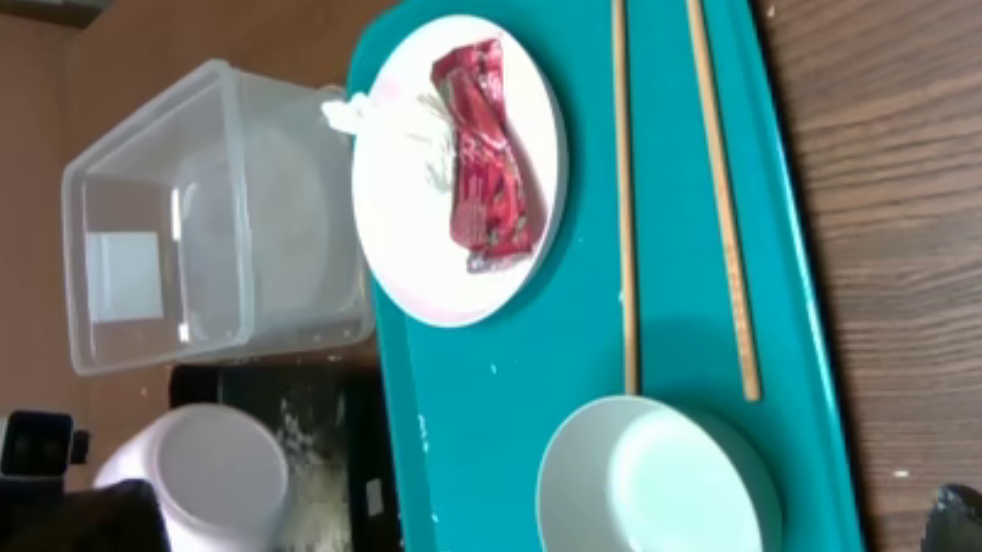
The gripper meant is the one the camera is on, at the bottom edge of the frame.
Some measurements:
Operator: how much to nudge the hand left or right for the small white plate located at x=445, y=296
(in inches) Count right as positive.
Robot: -2.4
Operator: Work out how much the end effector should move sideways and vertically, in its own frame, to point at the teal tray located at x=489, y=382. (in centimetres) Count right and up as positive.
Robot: -3.3, -20.7
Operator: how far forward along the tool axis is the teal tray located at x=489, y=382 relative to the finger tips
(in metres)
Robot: 0.326
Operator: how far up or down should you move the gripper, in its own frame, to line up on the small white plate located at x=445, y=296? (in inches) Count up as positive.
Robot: -6.6
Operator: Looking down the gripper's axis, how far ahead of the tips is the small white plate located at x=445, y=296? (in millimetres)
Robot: 360
